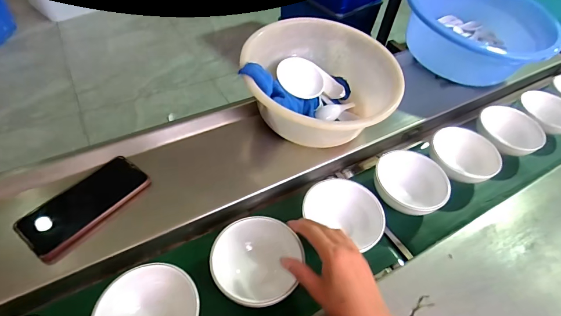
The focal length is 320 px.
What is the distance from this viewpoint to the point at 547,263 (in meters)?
0.457

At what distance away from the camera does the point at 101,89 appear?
76.63 inches

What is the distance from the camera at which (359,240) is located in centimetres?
48.3

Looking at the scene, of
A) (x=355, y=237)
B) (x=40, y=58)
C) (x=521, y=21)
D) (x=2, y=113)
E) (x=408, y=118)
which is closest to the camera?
(x=355, y=237)

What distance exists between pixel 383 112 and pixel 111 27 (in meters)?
2.464

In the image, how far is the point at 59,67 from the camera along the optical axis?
7.045 feet

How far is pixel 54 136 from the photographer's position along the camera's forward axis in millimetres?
1782

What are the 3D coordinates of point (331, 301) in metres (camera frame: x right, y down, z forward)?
(0.053, 0.147, 0.334)

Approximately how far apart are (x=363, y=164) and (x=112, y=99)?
69.06 inches

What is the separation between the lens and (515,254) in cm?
45.8

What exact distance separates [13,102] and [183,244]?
7.056ft

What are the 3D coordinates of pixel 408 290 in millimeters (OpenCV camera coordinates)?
(166, 171, 421)

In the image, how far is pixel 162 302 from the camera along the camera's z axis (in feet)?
1.332

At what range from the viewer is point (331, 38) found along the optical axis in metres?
0.622

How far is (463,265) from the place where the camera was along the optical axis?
1.456 ft

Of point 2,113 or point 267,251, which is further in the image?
point 2,113

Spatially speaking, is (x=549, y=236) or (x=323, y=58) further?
(x=323, y=58)

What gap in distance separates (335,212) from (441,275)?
0.561ft

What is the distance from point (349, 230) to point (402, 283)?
0.106 m

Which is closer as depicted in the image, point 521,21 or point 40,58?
point 521,21

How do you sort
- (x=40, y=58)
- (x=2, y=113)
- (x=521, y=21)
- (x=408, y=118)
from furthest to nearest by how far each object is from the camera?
(x=40, y=58) → (x=2, y=113) → (x=521, y=21) → (x=408, y=118)

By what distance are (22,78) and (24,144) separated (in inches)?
24.80

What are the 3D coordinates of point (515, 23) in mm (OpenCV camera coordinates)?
(540, -309, 744)
